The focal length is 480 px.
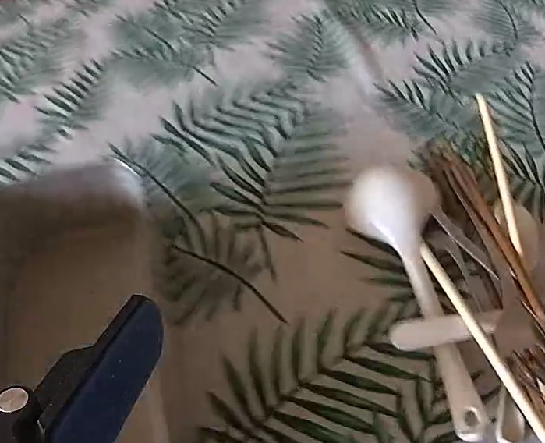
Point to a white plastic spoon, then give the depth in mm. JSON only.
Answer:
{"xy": [393, 213], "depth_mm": 246}

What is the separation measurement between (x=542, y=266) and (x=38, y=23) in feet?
1.79

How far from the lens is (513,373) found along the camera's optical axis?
195mm

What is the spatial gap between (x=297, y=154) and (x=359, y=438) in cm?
18.2

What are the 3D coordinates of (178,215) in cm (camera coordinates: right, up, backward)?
(-5.7, 0.3, -28.9)

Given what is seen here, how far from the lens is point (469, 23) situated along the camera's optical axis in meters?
0.40

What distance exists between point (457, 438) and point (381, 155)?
183 mm

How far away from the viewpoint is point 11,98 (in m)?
0.39

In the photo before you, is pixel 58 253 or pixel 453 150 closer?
pixel 58 253

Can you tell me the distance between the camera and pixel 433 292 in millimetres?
233

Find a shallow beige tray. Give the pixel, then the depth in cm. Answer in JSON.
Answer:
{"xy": [61, 256], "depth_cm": 27.0}

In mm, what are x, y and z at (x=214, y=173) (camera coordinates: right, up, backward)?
(-38, 30, -308)

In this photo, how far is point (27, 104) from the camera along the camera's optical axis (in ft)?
1.24

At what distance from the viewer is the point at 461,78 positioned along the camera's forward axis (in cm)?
34.9

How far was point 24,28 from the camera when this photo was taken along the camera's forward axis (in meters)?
0.47

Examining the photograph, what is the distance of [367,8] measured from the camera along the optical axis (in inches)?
16.86

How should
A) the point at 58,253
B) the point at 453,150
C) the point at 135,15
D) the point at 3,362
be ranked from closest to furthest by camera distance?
the point at 3,362 < the point at 58,253 < the point at 453,150 < the point at 135,15

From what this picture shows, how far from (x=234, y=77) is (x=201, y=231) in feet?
0.49

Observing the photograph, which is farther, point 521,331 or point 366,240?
point 366,240
